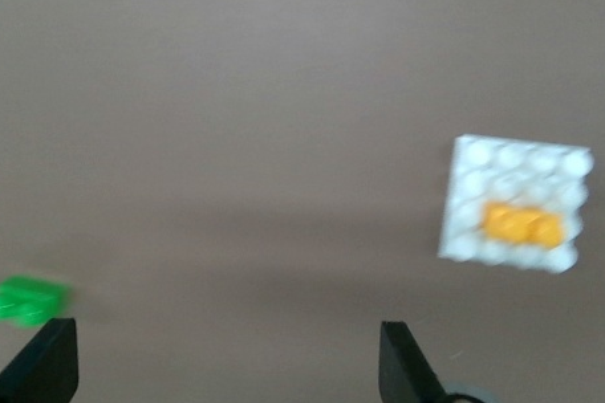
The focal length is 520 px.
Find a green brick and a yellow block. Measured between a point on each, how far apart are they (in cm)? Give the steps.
Green brick: pixel (24, 298), depth ≈ 52.9 cm
Yellow block: pixel (526, 224), depth ≈ 47.9 cm
Offset across the image ≈ 50.1 cm
Depth offset = 52.9 - 47.9 = 5.0 cm
Total distance = √(offset across the image² + depth offset²) = √(50.1² + 5.0²) = 50.3 cm
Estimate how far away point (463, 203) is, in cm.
51.8
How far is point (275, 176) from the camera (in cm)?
54.2
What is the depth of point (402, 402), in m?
0.126
